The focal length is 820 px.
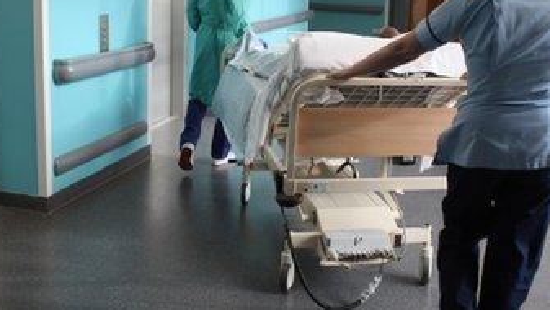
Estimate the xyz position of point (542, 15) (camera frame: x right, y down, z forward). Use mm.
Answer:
(825, -430, 2505)

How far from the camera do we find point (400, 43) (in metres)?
2.68

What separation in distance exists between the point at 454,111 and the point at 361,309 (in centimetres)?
90

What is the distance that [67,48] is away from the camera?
4.51 meters

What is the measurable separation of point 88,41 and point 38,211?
1022 millimetres

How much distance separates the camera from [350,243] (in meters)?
3.38

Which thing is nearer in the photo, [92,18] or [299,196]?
[299,196]

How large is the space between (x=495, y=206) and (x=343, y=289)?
3.54 ft

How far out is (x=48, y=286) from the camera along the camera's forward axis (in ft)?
11.6

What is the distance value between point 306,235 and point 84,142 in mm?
1814

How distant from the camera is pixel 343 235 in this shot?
338cm

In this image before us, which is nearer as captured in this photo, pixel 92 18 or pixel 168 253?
pixel 168 253

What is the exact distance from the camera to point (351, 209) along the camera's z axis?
365cm

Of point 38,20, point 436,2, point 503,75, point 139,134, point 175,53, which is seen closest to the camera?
point 503,75

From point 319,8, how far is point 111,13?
8.33 metres

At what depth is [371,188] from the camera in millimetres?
3481

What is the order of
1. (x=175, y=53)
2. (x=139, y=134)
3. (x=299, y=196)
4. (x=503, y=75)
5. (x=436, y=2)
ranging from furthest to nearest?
(x=436, y=2)
(x=175, y=53)
(x=139, y=134)
(x=299, y=196)
(x=503, y=75)

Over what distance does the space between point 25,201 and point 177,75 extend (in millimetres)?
2777

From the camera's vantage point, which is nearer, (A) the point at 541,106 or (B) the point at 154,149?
(A) the point at 541,106

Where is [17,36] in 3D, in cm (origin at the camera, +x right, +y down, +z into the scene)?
(-136, -62, 429)

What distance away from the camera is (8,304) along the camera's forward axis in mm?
3331

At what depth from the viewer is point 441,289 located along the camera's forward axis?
283cm

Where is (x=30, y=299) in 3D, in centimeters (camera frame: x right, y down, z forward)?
(-100, 59, 339)
